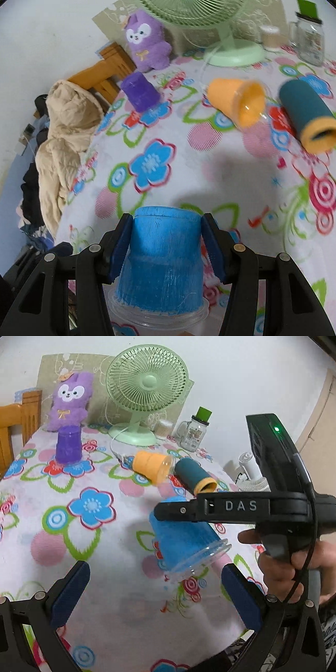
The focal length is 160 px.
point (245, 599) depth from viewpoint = 2.8 inches.
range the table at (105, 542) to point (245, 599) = 7.8 inches.
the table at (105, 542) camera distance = 8.5 inches.
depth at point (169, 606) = 7.2 inches.
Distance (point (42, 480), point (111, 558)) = 8.5 inches.
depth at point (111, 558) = 8.0 inches.
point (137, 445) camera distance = 18.9 inches.
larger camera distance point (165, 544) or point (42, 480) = Point (42, 480).
